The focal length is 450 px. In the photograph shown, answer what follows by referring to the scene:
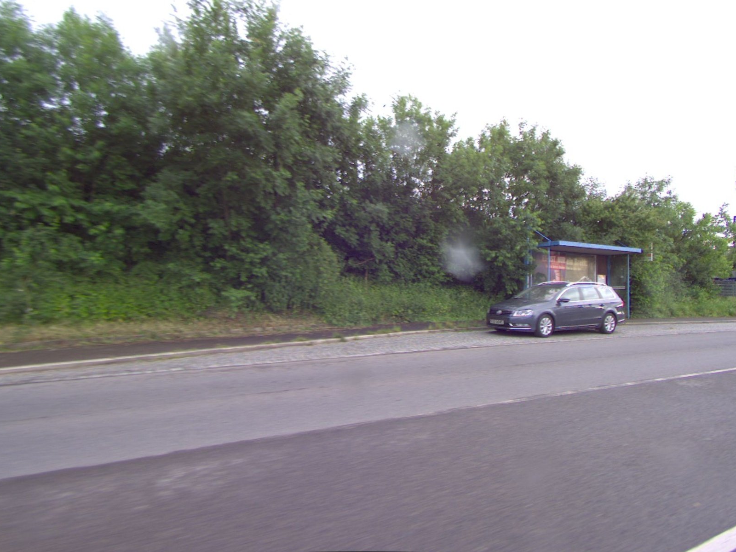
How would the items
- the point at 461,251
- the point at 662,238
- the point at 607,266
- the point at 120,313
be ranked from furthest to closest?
the point at 662,238 → the point at 607,266 → the point at 461,251 → the point at 120,313

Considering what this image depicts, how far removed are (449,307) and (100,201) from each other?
11163 mm

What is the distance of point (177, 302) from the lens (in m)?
11.5

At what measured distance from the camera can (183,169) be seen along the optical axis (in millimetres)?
10991

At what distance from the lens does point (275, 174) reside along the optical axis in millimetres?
11352

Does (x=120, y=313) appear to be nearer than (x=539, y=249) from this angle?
Yes

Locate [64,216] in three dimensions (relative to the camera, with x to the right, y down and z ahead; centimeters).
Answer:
(-688, -129, 1025)

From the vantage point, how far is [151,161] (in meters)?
12.4

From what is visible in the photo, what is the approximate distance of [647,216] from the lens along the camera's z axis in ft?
63.8

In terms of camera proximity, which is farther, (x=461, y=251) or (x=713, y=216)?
(x=713, y=216)

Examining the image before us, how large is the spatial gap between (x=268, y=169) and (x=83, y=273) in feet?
16.0

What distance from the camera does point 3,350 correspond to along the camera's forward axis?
7.63 meters

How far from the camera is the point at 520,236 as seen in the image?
16877 mm

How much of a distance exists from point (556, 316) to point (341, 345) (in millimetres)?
6587

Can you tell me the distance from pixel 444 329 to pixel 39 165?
434 inches

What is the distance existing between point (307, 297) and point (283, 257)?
65.2 inches

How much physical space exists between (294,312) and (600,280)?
14.0 meters

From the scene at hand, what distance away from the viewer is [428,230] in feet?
56.2

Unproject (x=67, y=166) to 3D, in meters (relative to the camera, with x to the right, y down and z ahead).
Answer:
(-7.36, -2.57, 11.10)

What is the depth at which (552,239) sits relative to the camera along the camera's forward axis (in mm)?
16712

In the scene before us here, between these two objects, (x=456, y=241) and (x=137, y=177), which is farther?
(x=456, y=241)

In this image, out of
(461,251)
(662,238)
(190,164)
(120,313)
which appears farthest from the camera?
(662,238)

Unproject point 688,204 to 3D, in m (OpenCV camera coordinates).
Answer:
(18.78, -4.05, 26.65)
